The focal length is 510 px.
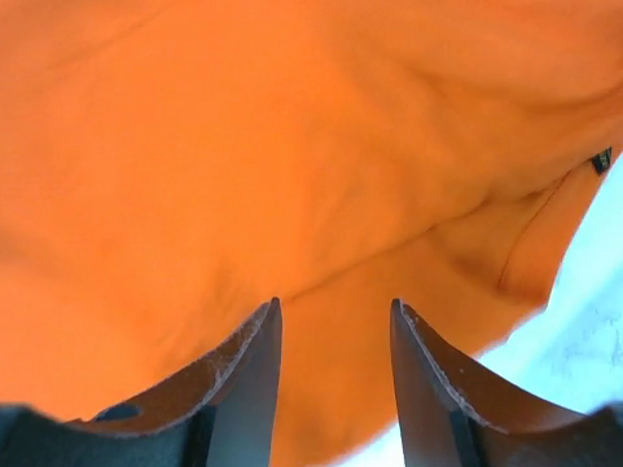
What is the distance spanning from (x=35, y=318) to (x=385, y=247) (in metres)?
0.158

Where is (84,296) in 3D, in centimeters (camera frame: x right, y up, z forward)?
(-9.8, -2.8, 22.5)

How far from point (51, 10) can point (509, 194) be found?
0.204m

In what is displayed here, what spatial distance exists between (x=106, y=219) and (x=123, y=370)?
0.225 ft

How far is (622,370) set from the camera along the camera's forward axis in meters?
0.235

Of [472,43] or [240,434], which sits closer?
[240,434]

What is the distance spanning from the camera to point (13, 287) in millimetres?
227

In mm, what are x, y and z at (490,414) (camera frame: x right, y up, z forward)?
(26, -26, 71)

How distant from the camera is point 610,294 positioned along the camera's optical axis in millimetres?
229

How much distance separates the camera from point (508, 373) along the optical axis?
235mm

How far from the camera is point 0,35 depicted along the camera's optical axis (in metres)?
0.212

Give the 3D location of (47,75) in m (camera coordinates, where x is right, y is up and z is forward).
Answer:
(-0.107, 0.064, 0.213)

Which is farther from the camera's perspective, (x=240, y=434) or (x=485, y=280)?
(x=485, y=280)

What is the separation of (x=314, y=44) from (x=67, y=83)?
4.02 inches

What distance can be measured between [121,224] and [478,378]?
17.4cm

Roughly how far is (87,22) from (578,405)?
0.917 feet

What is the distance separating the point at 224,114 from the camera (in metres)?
0.214

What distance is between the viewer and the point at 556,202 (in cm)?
21.7

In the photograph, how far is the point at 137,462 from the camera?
4.7 cm

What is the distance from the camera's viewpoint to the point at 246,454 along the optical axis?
0.315 ft
